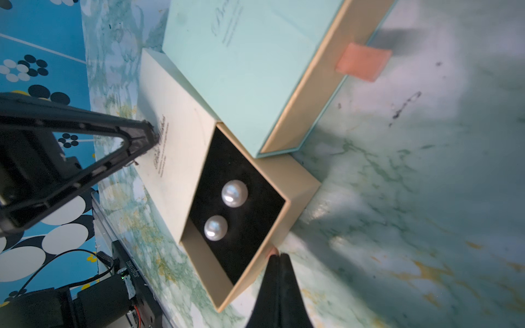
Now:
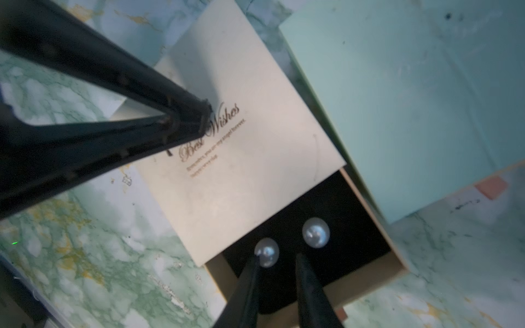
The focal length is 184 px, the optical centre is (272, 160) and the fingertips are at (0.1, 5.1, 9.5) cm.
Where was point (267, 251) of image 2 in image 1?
[213, 226]
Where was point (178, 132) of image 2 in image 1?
[131, 146]
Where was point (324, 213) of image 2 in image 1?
[234, 170]
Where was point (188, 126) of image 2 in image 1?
[137, 141]
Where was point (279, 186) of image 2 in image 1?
[191, 161]
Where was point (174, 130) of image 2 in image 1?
[127, 146]
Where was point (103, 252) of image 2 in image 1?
[171, 258]
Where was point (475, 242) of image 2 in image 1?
[440, 153]
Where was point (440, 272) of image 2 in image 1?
[412, 211]
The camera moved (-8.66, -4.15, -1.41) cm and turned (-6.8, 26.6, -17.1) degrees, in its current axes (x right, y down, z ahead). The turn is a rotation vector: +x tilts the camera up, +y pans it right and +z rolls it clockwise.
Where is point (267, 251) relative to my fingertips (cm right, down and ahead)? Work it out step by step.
Same point in image 1: (213, 226)
Lens distortion: small
With the camera's turn undone = (213, 226) rotated by (6.8, -26.6, 17.1) degrees = (76, 179)
Shift in x = 76 - 267 = -191 px
Pixels from centre = 76 - 272 = -196 px
Depth = (focal length * move right - pixels from centre * move ahead) / shift = (184 * (-8.66) - (-196) * (-1.41)) / (-191) = (-1593.44 - 276.36) / (-191) = -1869.8 / (-191) = 9.8 cm
Right of the camera: about -0.2 cm
Down from the camera: about 4.5 cm
Offset = (right, down, depth) - fingertips = (-0.2, 4.5, 9.8) - (0.1, 5.1, 9.5) = (-0.3, -0.6, 0.3) cm
Between the fingers? yes
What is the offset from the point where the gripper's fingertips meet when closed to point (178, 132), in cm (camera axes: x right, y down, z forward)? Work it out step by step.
Same point in image 1: (131, 146)
Lens distortion: small
With the camera's turn undone = (131, 146) rotated by (6.8, -26.6, 17.1) degrees = (-90, 6)
Shift in x = -90 - 178 = -268 px
Pixels from centre = -90 - 272 = -362 px
Depth = (focal length * move right - pixels from centre * move ahead) / shift = (184 * (-8.66) - (-362) * (-1.41)) / (-268) = (-1593.44 - 510.42) / (-268) = -2103.86 / (-268) = 7.9 cm
Right of the camera = (x - centre x) * depth / focal length = (178 - 272) * 7.9 / 184 = -4.0 cm
Down from the camera = (y - centre y) * depth / focal length = (132 - 160) * 7.9 / 184 = -1.2 cm
Offset = (right, down, depth) - fingertips = (-4.0, -1.2, 7.9) - (0.1, 5.1, 9.5) = (-4.1, -6.3, -1.6) cm
Between the fingers? no
